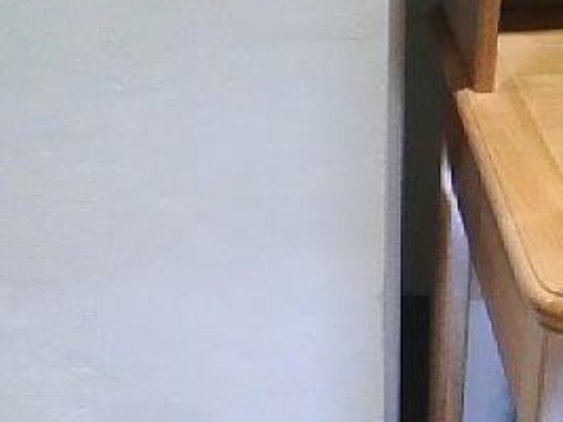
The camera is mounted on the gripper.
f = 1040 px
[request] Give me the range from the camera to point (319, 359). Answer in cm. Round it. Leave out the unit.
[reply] 90
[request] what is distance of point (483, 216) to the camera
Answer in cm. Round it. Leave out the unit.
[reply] 68
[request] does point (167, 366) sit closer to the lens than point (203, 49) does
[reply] Nope
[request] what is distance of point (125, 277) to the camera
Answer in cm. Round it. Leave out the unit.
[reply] 86
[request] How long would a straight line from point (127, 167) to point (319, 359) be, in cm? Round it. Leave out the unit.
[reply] 23
